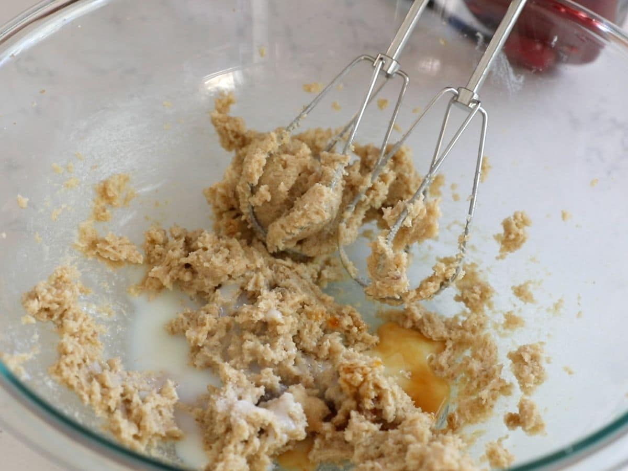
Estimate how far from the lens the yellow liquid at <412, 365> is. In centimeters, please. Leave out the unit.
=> 36.1
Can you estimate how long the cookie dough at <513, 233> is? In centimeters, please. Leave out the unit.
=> 2.1
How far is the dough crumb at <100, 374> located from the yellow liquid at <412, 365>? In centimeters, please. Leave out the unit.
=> 12.0
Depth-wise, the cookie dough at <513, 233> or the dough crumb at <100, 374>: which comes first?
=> dough crumb
